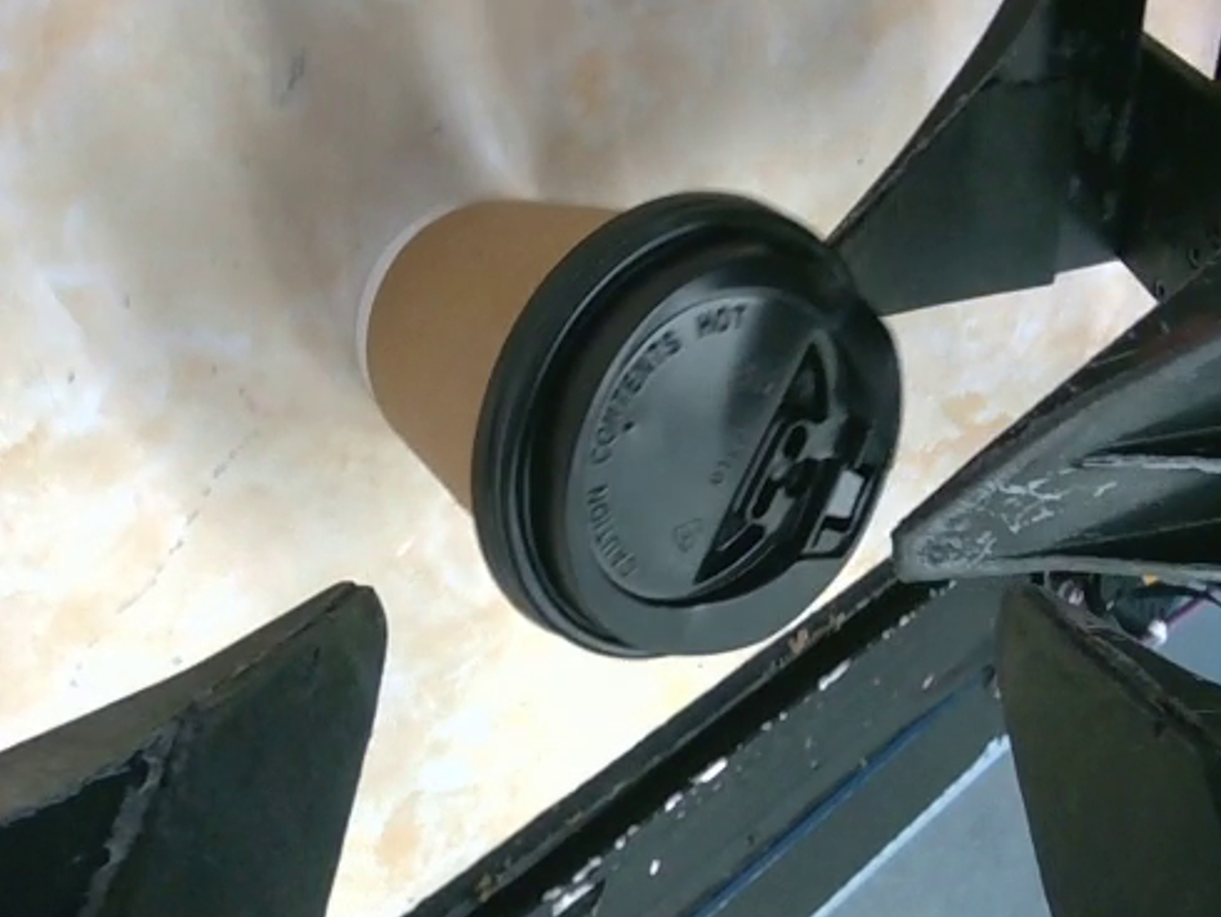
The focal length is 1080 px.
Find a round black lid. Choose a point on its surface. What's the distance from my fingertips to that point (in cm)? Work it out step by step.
Where the fingertips would meet: at (685, 609), depth ≈ 14.9 cm
Round black lid: at (693, 399), depth ≈ 18.4 cm
Forward = object depth − fingertip depth = 18.4 − 14.9 = 3.5 cm
Right of the fingertips ≈ 0.1 cm
Down from the fingertips ≈ -3.1 cm
Straight-line distance = √(forward² + right² + down²) = √(3.5² + 0.1² + (-3.1)²) = 4.7 cm
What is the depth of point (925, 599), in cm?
44.5
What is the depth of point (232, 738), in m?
0.10
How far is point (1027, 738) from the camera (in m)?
0.13
